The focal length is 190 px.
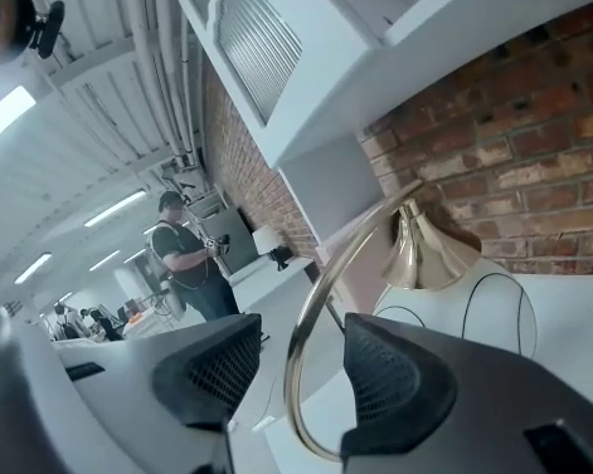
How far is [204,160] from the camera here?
10.130 ft

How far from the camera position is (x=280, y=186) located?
3.838ft

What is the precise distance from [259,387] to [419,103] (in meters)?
1.946

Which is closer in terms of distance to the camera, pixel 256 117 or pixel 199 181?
pixel 256 117

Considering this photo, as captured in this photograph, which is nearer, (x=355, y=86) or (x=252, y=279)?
(x=355, y=86)

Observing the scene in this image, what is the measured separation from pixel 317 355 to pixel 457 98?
1643mm

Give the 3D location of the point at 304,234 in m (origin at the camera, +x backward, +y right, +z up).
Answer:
(-1.269, 0.050, 0.016)

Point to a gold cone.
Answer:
(426,254)

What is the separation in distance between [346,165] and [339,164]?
0.023 meters

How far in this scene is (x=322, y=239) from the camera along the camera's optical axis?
0.401m

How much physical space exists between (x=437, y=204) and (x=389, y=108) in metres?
0.280

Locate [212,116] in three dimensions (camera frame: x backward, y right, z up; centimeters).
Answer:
(-155.1, -83.1, 115.5)

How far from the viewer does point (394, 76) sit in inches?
6.17

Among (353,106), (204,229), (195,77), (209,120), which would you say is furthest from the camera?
(204,229)

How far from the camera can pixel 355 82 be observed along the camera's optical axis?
0.469 feet

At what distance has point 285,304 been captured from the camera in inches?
51.23

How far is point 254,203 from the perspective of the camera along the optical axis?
1.837m

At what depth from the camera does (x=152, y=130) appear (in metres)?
2.008
